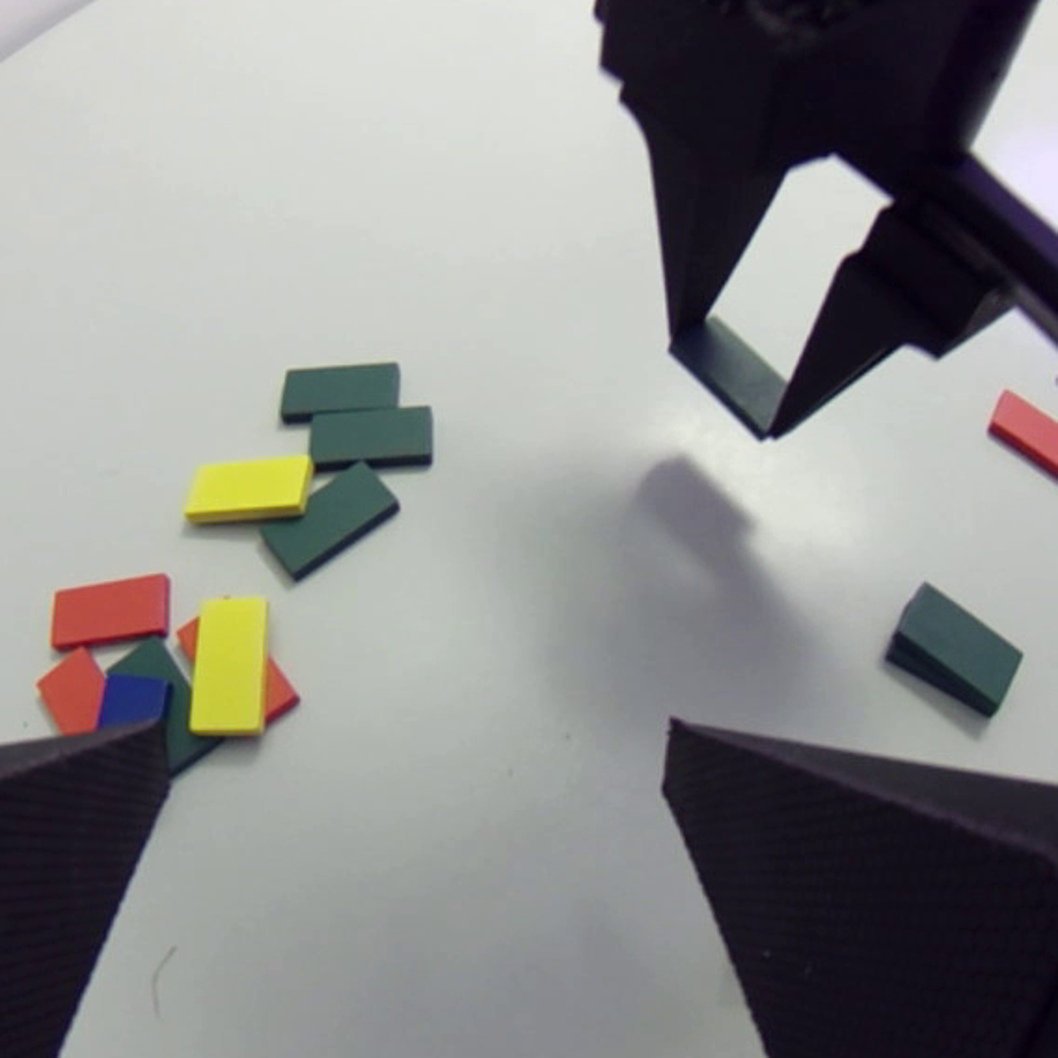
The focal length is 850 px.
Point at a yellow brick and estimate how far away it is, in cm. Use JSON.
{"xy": [244, 490], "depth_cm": 27.7}
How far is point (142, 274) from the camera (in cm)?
35.9
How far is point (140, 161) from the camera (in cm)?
41.2
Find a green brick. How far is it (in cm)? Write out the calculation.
Location: (319, 388)
Edge pixels: (282, 397), (399, 387)
Span in pixels = sqrt((399 - 282)^2 + (397 - 387)^2) = 117 px
Physical span ≈ 4.2 cm
Distance = focal length * physical span / span in pixels = 850 * 4.2 / 117 = 30.5 cm
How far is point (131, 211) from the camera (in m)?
0.387
